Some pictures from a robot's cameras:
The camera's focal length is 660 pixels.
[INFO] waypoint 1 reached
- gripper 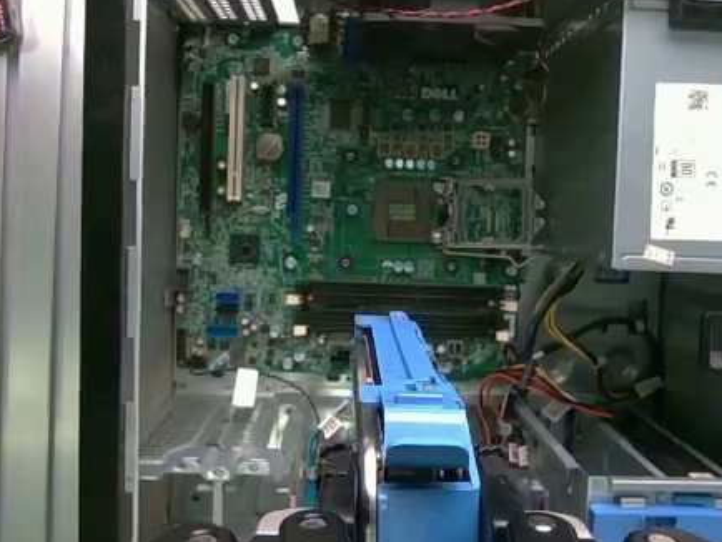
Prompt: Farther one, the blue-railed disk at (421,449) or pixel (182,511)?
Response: It would be pixel (182,511).

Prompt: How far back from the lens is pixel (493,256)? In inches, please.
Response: About 18.2 inches.

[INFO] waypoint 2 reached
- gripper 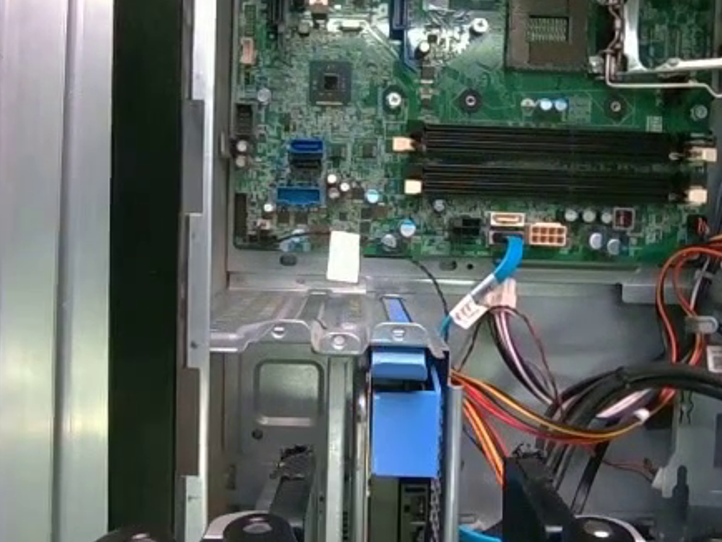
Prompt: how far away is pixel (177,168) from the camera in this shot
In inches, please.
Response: That's 7.1 inches.

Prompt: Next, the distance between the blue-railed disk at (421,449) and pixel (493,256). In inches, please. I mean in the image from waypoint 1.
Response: About 13.3 inches, straight-line.

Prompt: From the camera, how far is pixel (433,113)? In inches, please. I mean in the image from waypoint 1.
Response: 17.6 inches from the camera.

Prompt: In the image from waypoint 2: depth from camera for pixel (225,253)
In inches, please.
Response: About 13.0 inches from the camera.

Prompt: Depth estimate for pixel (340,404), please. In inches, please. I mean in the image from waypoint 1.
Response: Approximately 17.0 inches.

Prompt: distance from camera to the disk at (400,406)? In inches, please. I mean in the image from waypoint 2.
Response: Looks like 7.9 inches.

